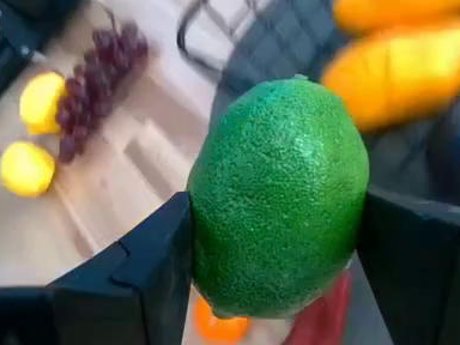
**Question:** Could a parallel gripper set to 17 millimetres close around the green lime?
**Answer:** Nope.

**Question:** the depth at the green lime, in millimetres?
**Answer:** 88

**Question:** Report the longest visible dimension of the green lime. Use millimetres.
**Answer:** 60

